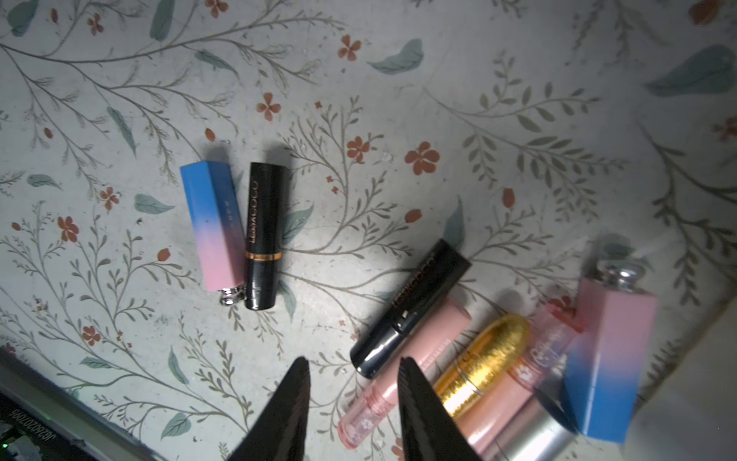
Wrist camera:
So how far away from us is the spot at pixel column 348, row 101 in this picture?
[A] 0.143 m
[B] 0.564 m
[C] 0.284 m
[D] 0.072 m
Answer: A
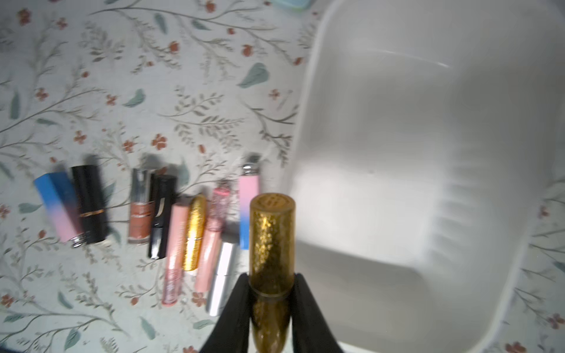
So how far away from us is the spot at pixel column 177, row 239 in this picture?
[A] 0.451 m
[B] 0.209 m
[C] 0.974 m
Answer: B
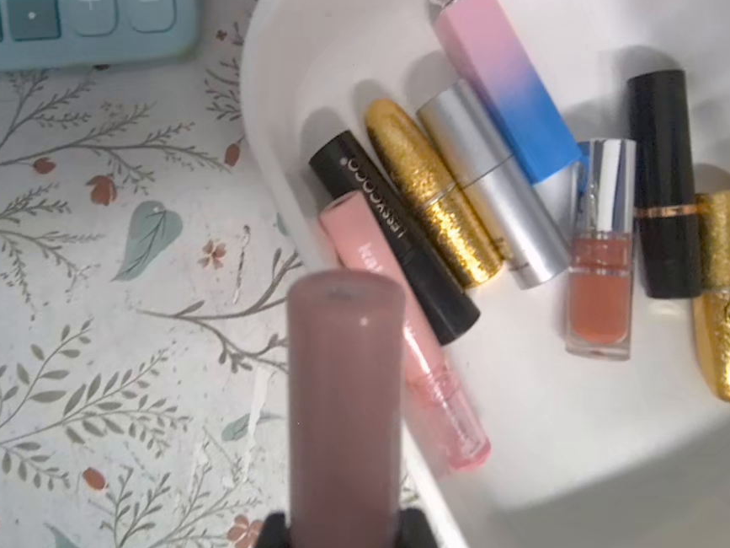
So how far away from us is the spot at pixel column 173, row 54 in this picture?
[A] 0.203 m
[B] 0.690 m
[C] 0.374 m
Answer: A
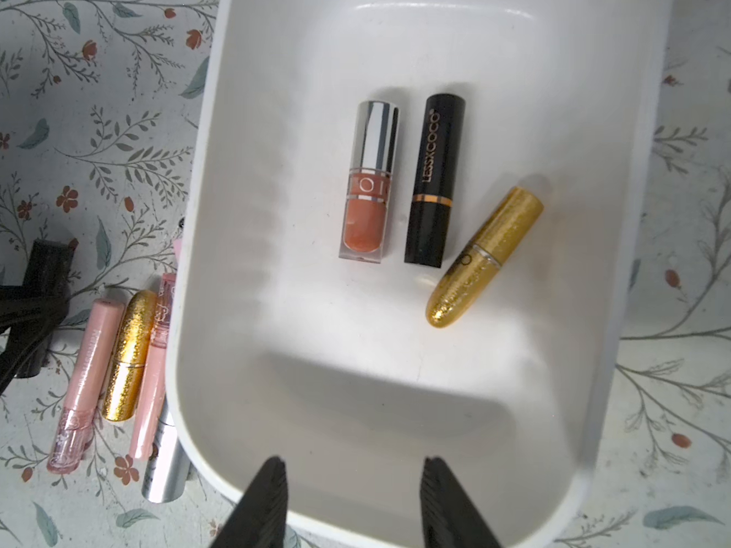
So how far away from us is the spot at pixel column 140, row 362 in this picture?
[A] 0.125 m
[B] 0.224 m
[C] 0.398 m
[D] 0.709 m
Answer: B
